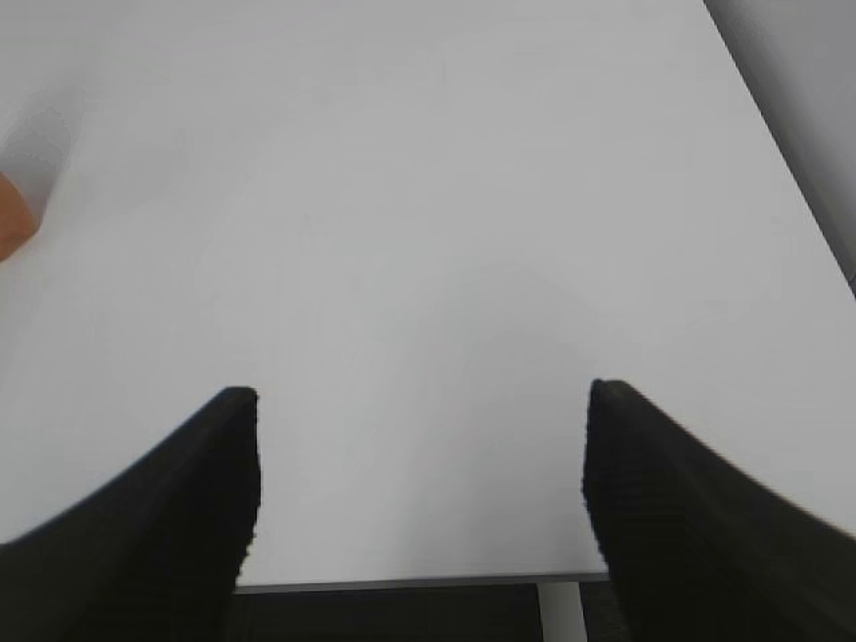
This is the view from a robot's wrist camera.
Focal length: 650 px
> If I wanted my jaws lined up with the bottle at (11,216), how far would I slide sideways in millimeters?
About 262 mm left, I think.
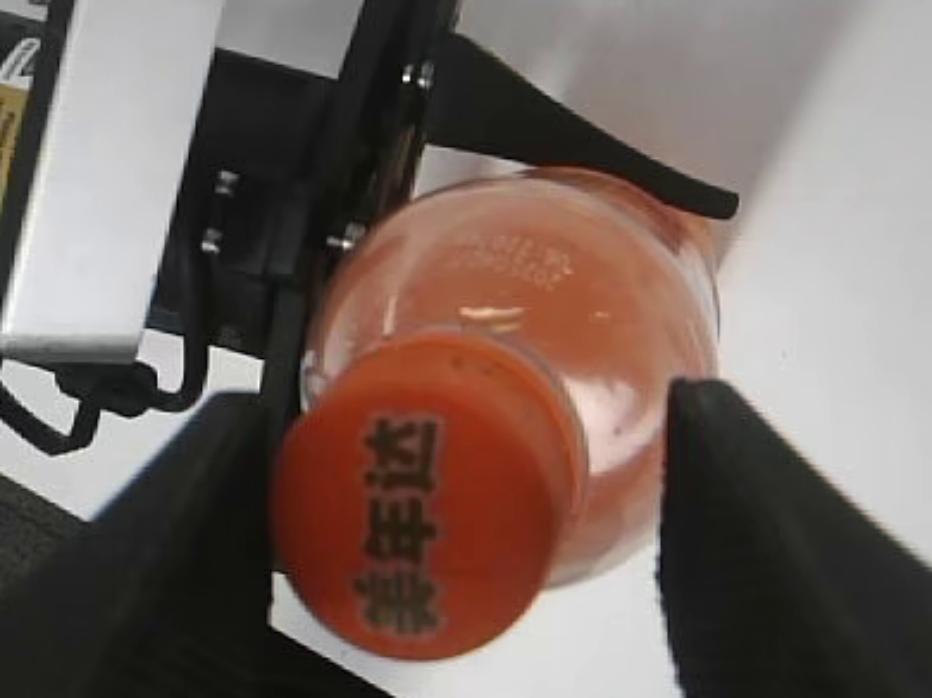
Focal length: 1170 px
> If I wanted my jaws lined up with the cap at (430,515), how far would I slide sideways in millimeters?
About 4 mm left, I think.
